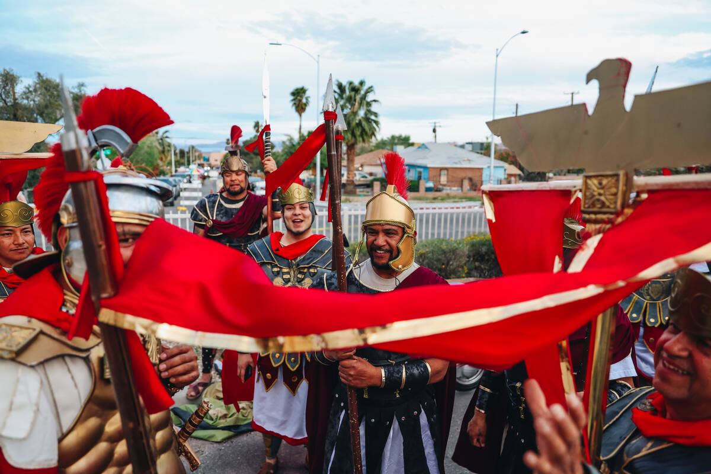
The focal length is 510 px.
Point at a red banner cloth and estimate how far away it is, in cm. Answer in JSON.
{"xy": [532, 260], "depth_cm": 136.0}
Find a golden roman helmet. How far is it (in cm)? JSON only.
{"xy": [393, 212], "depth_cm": 206.7}
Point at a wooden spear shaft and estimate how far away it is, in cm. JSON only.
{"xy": [268, 198], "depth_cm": 297.4}
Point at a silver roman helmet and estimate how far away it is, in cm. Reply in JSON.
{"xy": [121, 209], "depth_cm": 122.9}
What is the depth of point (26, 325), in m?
1.229
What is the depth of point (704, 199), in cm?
105.1
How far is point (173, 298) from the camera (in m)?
1.094
